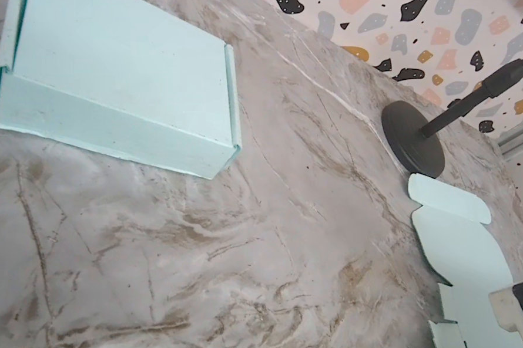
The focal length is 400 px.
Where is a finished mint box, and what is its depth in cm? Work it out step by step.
Location: (111, 78)
Edge pixels: (2, 33), (236, 92)
Size in the image = sqrt((236 - 2)^2 + (92 - 33)^2) = 241 px
Physical size ≈ 15.5 cm
Depth = focal length * physical size / size in the image = 400 * 15.5 / 241 = 25.7 cm
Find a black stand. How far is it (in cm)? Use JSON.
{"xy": [409, 132], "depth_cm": 52.5}
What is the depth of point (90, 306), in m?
0.228
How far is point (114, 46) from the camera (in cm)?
26.0
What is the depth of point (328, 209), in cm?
39.0
